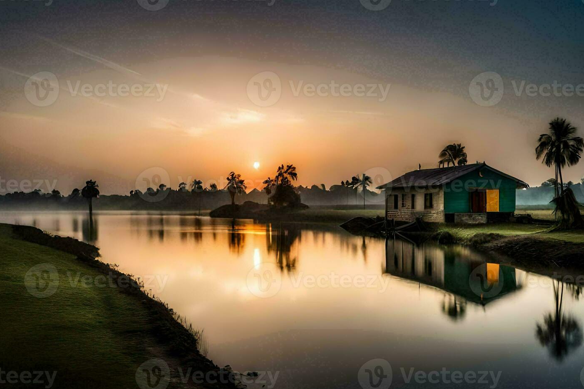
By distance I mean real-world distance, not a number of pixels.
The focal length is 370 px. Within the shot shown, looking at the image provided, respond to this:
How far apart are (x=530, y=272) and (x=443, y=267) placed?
14.8 ft

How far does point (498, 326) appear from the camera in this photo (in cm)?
1226

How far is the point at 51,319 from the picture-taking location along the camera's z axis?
9.42 meters

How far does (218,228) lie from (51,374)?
200 feet

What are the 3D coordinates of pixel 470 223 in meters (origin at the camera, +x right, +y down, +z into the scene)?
(18.87, 3.11, 39.36)

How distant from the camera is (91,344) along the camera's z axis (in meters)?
8.26

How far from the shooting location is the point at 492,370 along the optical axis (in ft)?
29.7

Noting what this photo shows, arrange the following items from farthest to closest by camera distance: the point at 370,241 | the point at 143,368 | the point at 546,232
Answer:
the point at 370,241, the point at 546,232, the point at 143,368

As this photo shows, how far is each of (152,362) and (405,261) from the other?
21.3 m

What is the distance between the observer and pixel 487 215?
40.1 meters

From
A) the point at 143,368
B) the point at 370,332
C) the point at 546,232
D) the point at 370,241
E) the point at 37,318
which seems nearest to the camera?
the point at 143,368

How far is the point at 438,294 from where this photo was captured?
54.4 ft

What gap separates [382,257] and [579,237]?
12.8 m

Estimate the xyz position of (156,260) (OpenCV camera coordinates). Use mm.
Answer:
(-10035, 4937, 27587)

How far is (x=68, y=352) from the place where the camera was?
24.9 ft

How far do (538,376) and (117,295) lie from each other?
515 inches

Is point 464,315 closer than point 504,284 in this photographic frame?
Yes

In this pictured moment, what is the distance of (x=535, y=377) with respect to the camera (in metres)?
8.59

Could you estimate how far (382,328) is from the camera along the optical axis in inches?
477

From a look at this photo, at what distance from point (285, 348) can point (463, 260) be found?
18297mm

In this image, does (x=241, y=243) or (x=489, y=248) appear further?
(x=241, y=243)

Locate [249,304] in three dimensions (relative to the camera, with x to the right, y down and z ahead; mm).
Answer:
(-1779, 4572, 15422)

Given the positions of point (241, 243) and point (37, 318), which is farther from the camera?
point (241, 243)
